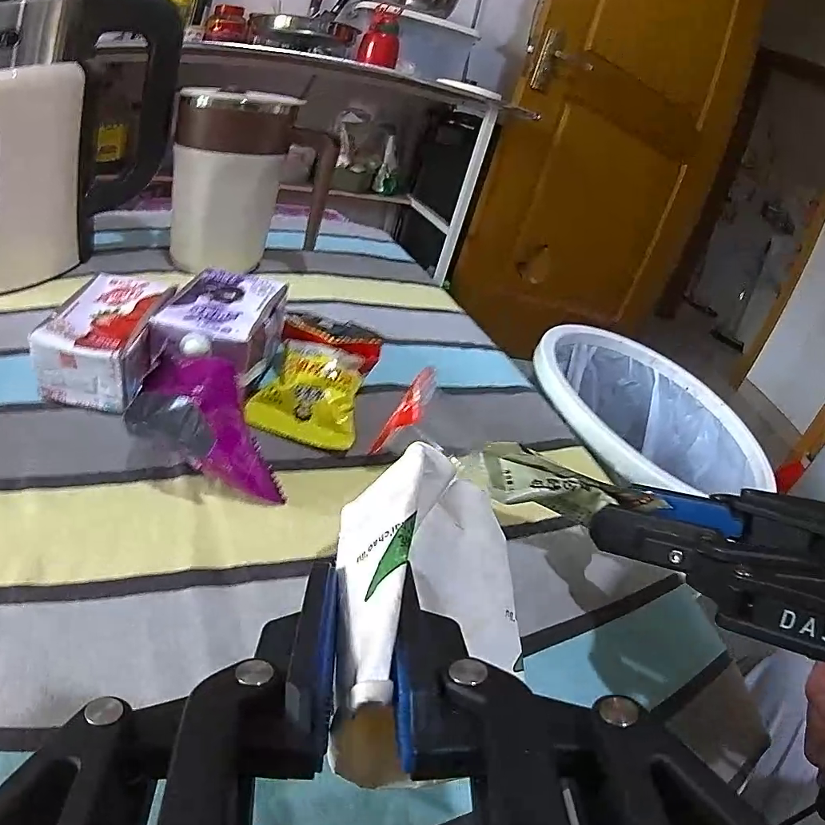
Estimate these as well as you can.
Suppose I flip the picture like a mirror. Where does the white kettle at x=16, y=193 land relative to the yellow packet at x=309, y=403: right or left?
right

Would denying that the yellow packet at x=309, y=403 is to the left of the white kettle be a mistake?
no

